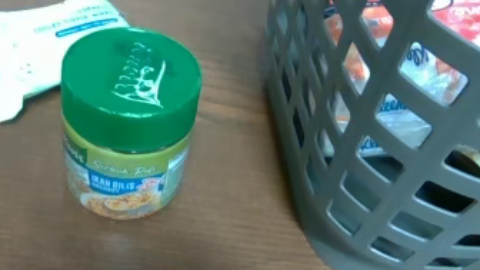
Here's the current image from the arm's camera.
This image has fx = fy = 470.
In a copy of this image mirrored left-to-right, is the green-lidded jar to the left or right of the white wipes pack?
left
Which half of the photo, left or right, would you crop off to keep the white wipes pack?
right
